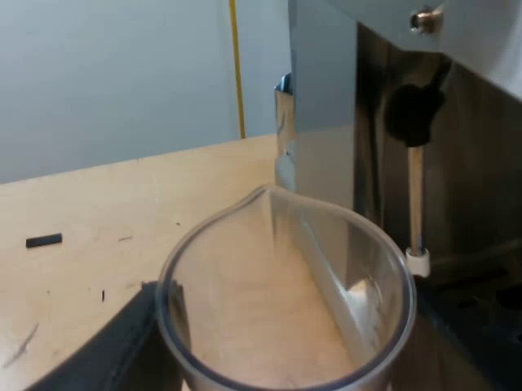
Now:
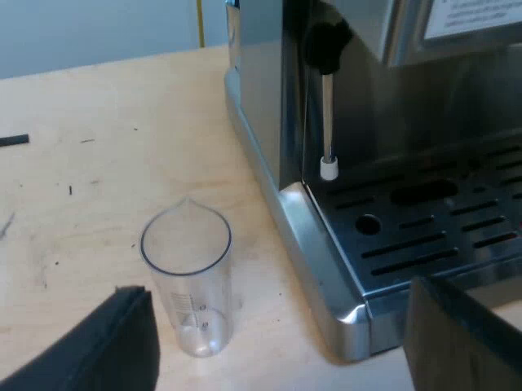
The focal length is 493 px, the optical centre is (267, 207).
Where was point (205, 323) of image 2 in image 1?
out of view
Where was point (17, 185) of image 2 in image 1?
[45, 291]
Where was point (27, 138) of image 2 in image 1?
[60, 237]
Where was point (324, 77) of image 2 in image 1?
[411, 151]
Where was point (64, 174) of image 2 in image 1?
[97, 277]
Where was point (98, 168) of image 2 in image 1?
[135, 268]
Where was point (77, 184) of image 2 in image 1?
[111, 288]
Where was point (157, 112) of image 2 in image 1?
[201, 205]
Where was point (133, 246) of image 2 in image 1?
hidden
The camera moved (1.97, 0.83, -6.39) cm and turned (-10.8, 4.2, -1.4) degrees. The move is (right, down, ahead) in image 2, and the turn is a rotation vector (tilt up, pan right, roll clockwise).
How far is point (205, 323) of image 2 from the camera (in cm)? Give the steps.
Same point in image 1: out of view, so can't triangulate
Estimated depth ~ 31.7 cm
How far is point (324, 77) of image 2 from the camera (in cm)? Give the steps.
Same point in image 1: (411, 151)
Lens distortion: small
With the camera's turn undone = (411, 151) rotated by (10.8, -4.2, 1.4) degrees = (380, 59)
Parallax in x = 380 - 324 = 56 px
Pixels from centre = 380 - 267 = 113 px
Depth = (focal length * move right - pixels from centre * move ahead) / parallax = (493 * 1.97 - 113 * (-6.39)) / 56 = (971.21 - (-722.07)) / 56 = 1693.28 / 56 = 30.2 cm
